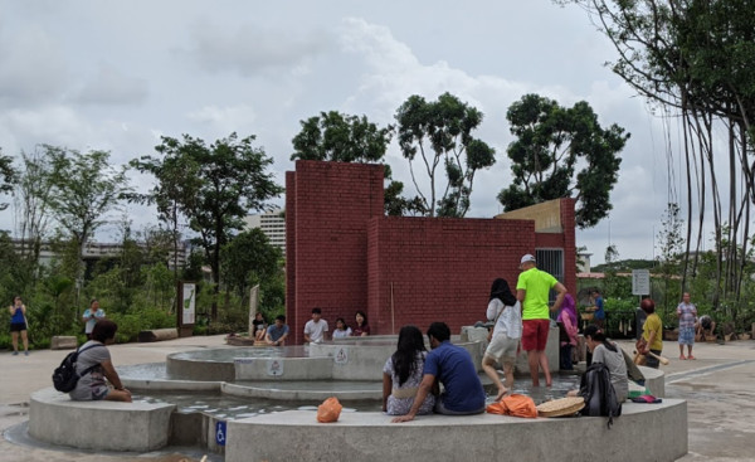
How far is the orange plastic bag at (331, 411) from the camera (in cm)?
573.0
